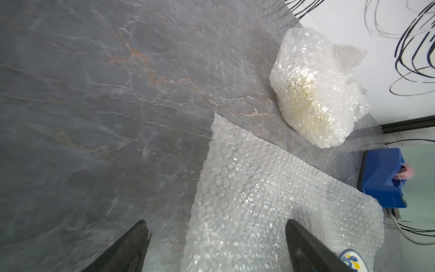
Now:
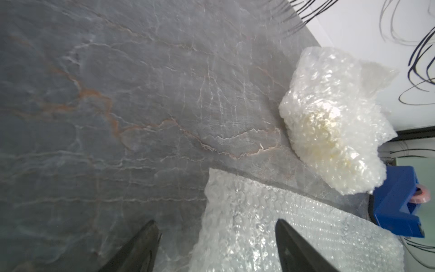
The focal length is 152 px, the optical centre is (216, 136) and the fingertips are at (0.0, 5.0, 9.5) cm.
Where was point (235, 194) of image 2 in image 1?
[233, 136]
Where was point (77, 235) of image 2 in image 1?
[131, 138]
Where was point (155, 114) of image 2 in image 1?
[176, 72]
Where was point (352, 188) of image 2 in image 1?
[326, 138]
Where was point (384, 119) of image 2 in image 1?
[359, 93]
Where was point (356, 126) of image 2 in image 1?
[329, 90]
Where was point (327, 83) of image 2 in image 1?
[303, 54]
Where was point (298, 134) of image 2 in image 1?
[284, 99]
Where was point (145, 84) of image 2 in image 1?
[169, 51]
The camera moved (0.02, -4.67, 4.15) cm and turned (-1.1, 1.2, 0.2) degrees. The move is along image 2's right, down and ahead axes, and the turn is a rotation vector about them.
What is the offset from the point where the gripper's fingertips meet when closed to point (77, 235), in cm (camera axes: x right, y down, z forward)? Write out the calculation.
Match in image 1: (131, 138)
Lens distortion: small
Without the rotation = (131, 138) rotated by (1.1, -1.2, -0.2) degrees = (127, 135)
Shift in y = 135 - 235 = -100 px
Pixels from centre = 135 - 136 = -1 px
Depth = (focal length × move down - pixels from centre × move ahead) / shift = (152 × (-4.67) - (-1) × 4.15) / (-100) = (-709.84 - (-4.15)) / (-100) = -705.69 / (-100) = 7.1 cm
Right of the camera ≈ -6.4 cm
Down from the camera ≈ 4.3 cm
From the fingertips = (right, down, depth) - fingertips = (-6.4, 4.3, 7.1) - (0.0, 5.0, 9.5) = (-6.4, -0.7, -2.4) cm
Would the fingertips close on that exact spot? no
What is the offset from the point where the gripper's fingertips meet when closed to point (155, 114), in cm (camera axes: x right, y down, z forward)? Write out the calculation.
Match in image 1: (176, 72)
Lens distortion: small, but non-square pixels can throw off triangulation
Depth by eye ≈ 10.5 cm
Right of the camera = (x - centre x) × depth / focal length = (155 - 216) × 10.5 / 152 = -4.2 cm
Down from the camera = (y - centre y) × depth / focal length = (114 - 136) × 10.5 / 152 = -1.5 cm
From the fingertips = (right, down, depth) - fingertips = (-4.2, -1.5, 10.5) - (0.0, 5.0, 9.5) = (-4.2, -6.5, 1.0) cm
Would the fingertips close on that exact spot? no
